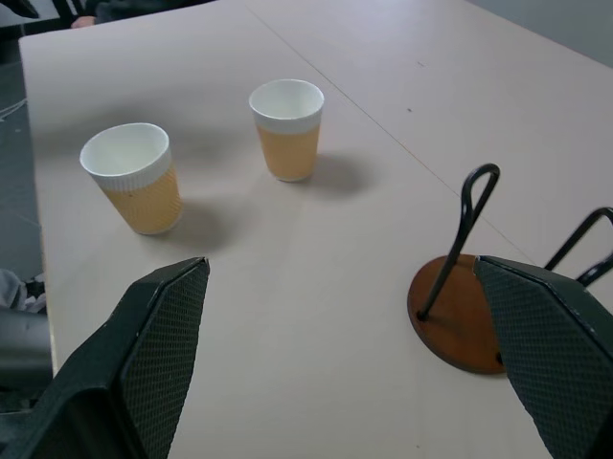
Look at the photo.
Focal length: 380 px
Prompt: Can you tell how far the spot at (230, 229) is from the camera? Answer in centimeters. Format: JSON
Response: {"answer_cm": 36.7}

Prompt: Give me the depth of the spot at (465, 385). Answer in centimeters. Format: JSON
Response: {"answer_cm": 27.6}

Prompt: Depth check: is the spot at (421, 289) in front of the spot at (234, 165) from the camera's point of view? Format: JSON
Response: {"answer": true}

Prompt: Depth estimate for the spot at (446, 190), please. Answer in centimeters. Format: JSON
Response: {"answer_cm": 40.3}

